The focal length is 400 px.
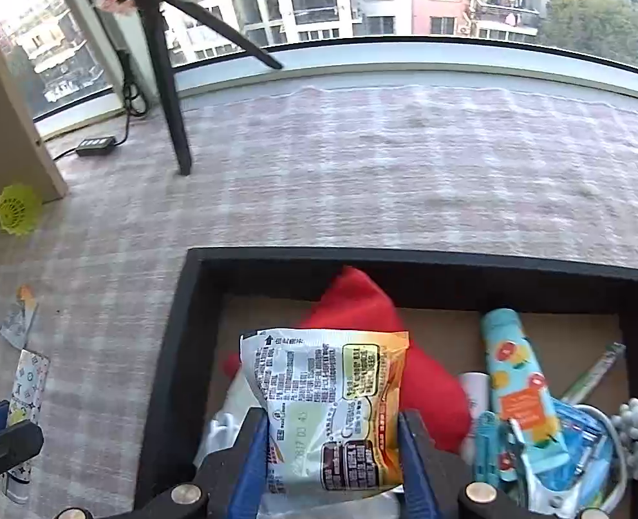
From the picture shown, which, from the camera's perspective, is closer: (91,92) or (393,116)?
(393,116)

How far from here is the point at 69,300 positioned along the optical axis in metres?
0.320

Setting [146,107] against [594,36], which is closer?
[594,36]

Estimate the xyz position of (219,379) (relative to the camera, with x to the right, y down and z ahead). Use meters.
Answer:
(-0.067, 0.078, 0.249)

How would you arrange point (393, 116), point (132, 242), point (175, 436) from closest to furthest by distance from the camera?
1. point (175, 436)
2. point (132, 242)
3. point (393, 116)

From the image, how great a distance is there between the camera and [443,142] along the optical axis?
1.136 feet

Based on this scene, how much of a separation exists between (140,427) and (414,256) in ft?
0.738

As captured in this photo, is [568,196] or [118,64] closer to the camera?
[568,196]

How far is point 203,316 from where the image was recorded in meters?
0.247

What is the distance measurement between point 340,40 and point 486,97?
6.87 inches

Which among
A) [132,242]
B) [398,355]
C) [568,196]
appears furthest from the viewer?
[132,242]

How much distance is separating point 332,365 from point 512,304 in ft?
0.592

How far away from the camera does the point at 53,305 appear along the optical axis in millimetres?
321

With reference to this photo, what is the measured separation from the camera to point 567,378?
0.220 m

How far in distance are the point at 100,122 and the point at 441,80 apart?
436 mm

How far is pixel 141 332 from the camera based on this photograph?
289 millimetres

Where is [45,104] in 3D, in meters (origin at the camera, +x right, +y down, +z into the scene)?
(-0.435, -0.265, 0.490)

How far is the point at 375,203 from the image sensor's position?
0.318m

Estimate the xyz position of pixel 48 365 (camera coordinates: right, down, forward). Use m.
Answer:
(-0.246, 0.085, 0.288)

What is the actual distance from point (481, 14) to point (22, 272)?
0.574 meters

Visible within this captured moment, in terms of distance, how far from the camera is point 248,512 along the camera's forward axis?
2.90 inches

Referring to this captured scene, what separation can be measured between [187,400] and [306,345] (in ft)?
0.449

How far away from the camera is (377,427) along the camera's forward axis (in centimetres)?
10.7
